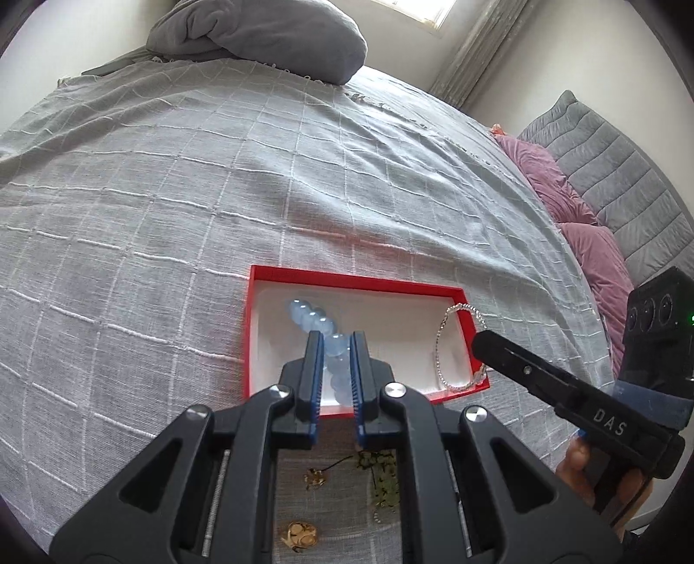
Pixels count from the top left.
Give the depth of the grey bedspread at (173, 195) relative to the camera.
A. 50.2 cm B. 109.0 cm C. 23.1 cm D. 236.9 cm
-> C. 23.1 cm
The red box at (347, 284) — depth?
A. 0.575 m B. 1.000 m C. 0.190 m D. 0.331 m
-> C. 0.190 m
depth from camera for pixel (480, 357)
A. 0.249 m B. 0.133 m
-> B. 0.133 m
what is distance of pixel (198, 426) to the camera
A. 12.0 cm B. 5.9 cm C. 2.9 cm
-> B. 5.9 cm
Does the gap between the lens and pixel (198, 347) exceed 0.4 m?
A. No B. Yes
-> A. No
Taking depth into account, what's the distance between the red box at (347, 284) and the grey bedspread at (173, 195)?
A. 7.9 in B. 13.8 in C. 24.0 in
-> A. 7.9 in
